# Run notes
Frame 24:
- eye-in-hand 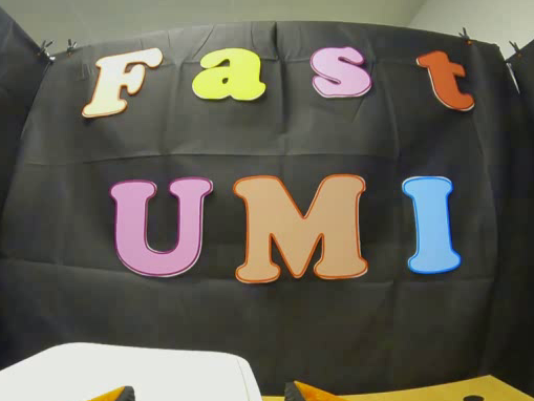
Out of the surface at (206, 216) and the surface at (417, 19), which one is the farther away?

the surface at (417, 19)

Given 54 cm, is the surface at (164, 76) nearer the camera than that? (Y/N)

N

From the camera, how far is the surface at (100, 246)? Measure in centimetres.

82.1 cm

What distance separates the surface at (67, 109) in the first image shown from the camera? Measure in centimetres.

91.4 cm

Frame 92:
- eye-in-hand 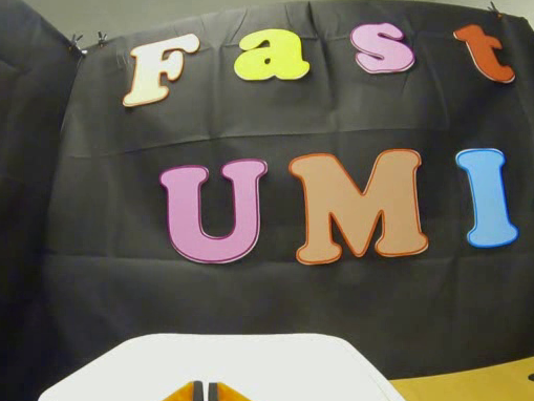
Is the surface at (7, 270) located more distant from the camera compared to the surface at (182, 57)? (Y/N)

N

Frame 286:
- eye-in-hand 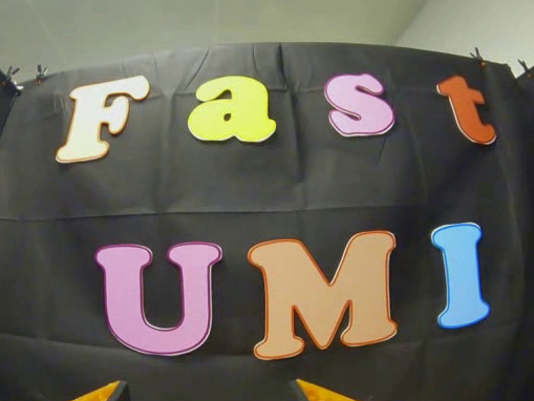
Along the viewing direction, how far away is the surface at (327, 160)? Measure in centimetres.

79.2 cm

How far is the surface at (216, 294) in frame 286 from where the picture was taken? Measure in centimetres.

67.7 cm

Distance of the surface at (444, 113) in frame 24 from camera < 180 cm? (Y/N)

Y

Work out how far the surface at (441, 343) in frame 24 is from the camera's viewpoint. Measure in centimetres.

73.1 cm

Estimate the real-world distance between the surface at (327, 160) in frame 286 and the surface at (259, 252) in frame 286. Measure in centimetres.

30.1 cm

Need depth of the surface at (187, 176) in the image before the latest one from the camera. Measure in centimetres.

87.6 cm

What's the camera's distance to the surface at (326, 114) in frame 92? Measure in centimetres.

85.4 cm

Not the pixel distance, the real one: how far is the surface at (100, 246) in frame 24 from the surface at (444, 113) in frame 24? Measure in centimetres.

111.0 cm

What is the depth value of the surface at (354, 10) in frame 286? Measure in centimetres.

177.5 cm

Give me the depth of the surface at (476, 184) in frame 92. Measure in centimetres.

75.4 cm

